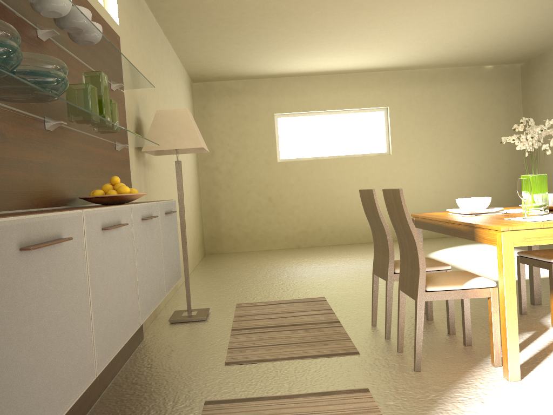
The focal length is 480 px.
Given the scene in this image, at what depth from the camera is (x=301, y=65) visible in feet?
24.9

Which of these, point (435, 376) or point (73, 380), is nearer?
point (73, 380)

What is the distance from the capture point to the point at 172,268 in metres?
3.12

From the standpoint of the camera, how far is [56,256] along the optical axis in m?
1.36

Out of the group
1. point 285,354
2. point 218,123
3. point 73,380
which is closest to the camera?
point 73,380

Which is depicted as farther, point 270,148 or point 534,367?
point 270,148

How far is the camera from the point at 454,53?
7499 millimetres

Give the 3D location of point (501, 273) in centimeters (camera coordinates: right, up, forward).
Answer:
(115, -33, 244)

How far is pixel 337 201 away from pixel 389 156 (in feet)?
3.98

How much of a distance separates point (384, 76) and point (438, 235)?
117 inches

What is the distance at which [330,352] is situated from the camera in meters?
3.04

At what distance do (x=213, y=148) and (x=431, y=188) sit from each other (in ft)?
12.9

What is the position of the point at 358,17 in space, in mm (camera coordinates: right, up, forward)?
(959, 2217, 5577)

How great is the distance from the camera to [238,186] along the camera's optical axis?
27.5 ft

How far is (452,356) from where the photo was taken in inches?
112

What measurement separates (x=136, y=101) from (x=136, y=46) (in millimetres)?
527

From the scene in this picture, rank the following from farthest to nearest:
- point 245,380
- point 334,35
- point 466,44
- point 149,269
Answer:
point 466,44 → point 334,35 → point 245,380 → point 149,269

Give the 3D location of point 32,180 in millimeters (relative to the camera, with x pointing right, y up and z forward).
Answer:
(-1011, 111, 1981)

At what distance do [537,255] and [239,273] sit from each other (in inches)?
147

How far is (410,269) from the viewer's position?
9.14ft

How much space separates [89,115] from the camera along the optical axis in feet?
6.68

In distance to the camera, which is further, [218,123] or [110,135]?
[218,123]

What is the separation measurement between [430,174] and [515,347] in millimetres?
6390
